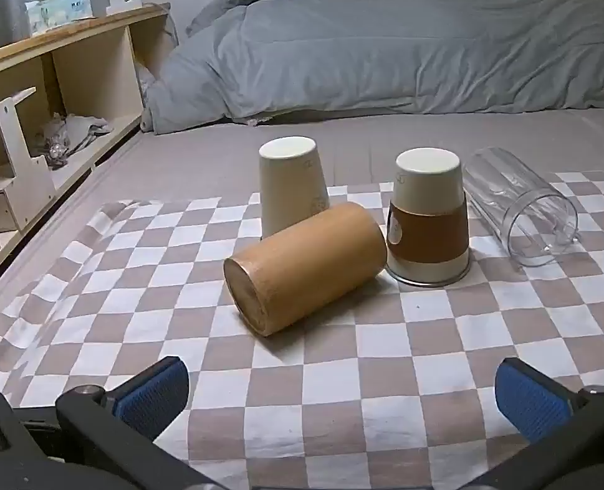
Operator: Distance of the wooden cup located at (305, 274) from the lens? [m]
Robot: 0.350 metres.
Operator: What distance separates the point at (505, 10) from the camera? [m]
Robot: 1.074 metres.
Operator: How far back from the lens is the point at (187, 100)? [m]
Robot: 1.034 metres.
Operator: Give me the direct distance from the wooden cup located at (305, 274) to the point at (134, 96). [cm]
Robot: 99.7 centimetres.
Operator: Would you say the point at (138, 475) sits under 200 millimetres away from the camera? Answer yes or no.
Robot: Yes.
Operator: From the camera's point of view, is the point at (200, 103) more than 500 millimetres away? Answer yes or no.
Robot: Yes.
